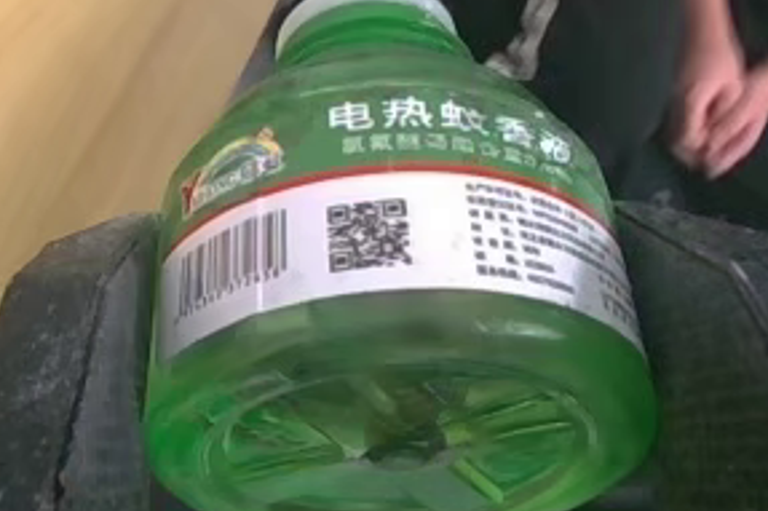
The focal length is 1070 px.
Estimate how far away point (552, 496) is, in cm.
9.5
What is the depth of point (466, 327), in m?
0.07
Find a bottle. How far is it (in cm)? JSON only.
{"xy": [397, 354], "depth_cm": 7.5}
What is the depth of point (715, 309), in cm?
7.6
